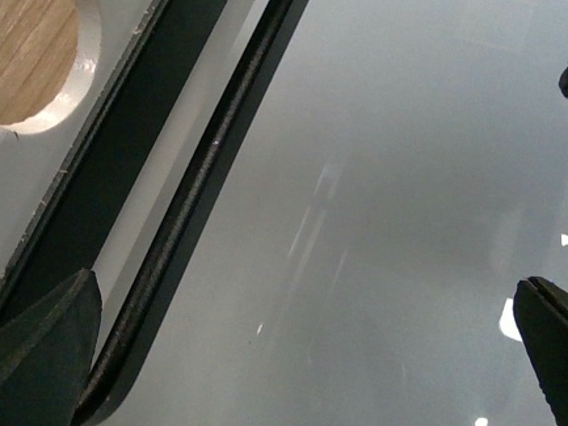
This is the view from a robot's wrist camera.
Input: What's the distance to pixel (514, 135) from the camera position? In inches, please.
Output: 11.8 in
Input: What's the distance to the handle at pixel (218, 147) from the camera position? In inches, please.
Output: 5.1 in
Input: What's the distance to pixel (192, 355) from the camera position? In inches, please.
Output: 11.3 in
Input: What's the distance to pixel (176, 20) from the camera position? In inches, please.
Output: 5.6 in
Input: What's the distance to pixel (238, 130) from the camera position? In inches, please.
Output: 5.3 in
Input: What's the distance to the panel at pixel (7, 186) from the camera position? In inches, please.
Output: 4.4 in
